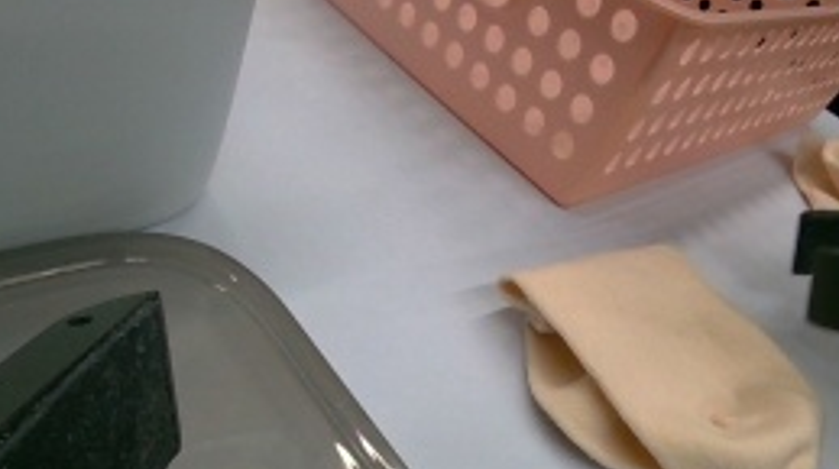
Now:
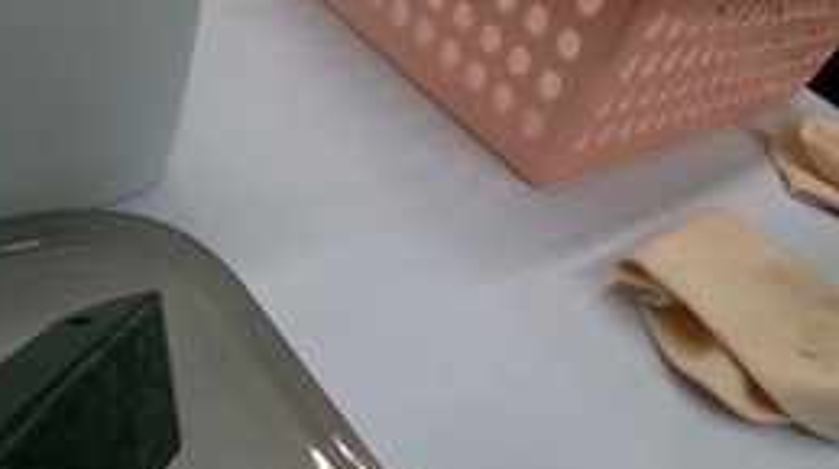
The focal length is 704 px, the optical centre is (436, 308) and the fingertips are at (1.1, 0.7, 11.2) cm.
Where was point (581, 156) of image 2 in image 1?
[609, 179]
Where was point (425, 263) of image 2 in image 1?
[457, 283]
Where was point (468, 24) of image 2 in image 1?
[499, 47]
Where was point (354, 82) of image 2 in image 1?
[384, 102]
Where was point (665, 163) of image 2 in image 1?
[689, 184]
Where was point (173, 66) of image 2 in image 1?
[220, 92]
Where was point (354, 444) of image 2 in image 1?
[383, 448]
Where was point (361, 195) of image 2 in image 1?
[394, 216]
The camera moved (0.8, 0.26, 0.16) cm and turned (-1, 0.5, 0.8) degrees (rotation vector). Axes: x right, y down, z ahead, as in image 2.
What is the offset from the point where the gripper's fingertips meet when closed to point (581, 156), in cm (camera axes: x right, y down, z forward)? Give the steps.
Same point in image 1: (609, 179)
Lens distortion: small
Without the rotation = (609, 179) rotated by (1, -0.5, -0.8) degrees = (601, 164)
Parallax in x = 601 − 581 = 20 px
Pixels from centre = 601 − 436 = 165 px
Depth = (focal length × move right − pixels from centre × move ahead) ÷ parallax = (704 × 0.8 − 165 × 0.16) ÷ 20 = (563.2 − 26.4) ÷ 20 = 536.8 ÷ 20 = 26.8 cm
Right of the camera = (x − centre x) × depth ÷ focal length = (581 − 436) × 26.8 ÷ 704 = 5.5 cm
Down from the camera = (y − centre y) × depth ÷ focal length = (156 − 308) × 26.8 ÷ 704 = -5.8 cm
From the fingertips = (right, down, depth) − fingertips = (5.5, -5.8, 26.8) − (1.1, 0.7, 11.2) = (4.4, -6.5, 15.6) cm
Would the fingertips close on that exact spot? no
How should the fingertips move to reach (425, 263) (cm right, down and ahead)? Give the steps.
Same point in image 1: (457, 283)
Lens distortion: small
Without the rotation = (457, 283) rotated by (1, -0.5, -0.8) degrees = (450, 270)
Parallax in x = 450 − 425 = 25 px
Pixels from centre = 450 − 436 = 14 px
Depth = (focal length × move right − pixels from centre × move ahead) ÷ parallax = (704 × 0.8 − 14 × 0.16) ÷ 25 = (563.2 − 2.24) ÷ 25 = 560.96 ÷ 25 = 22.4 cm
Right of the camera = (x − centre x) × depth ÷ focal length = (425 − 436) × 22.4 ÷ 704 = -0.3 cm
Down from the camera = (y − centre y) × depth ÷ focal length = (263 − 308) × 22.4 ÷ 704 = -1.4 cm
From the fingertips = (right, down, depth) − fingertips = (-0.3, -1.4, 22.4) − (1.1, 0.7, 11.2) = (-1.4, -2.1, 11.2) cm
Would the fingertips close on that exact spot? no
